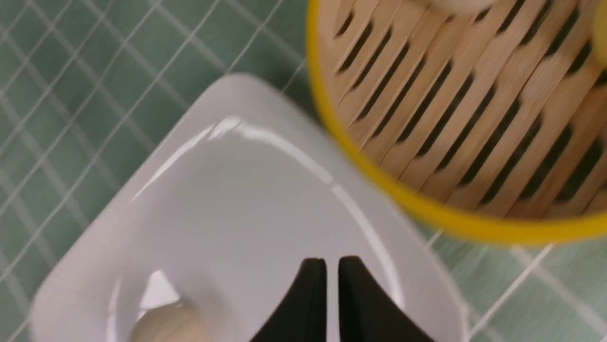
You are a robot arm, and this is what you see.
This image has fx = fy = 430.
the depth at pixel 397,146?
Options: 128 millimeters | 243 millimeters
243 millimeters
How far off is pixel 352,121 from whoever took this picture?
Options: 82 millimeters | 142 millimeters | 247 millimeters | 47 millimeters
247 millimeters
Checking: how far is pixel 102,147 from my camera right now?
Options: 370 millimeters | 178 millimeters
370 millimeters
Under 160 millimeters from the camera, pixel 67,223?
Options: Yes | No
No
In this image, which is closer: pixel 236,239 or pixel 105,199?
Options: pixel 236,239 | pixel 105,199
pixel 236,239
Can you tell how far pixel 36,320 is from the camera?
Options: 685 millimeters | 154 millimeters | 73 millimeters | 324 millimeters
324 millimeters
Could you work out the distance between pixel 105,199 and pixel 236,239?
Options: 137 millimeters | 242 millimeters
137 millimeters
Based on this photo, what's the distance between pixel 352,121 and pixel 102,147?
Options: 119 millimeters | 60 millimeters | 237 millimeters | 473 millimeters
237 millimeters
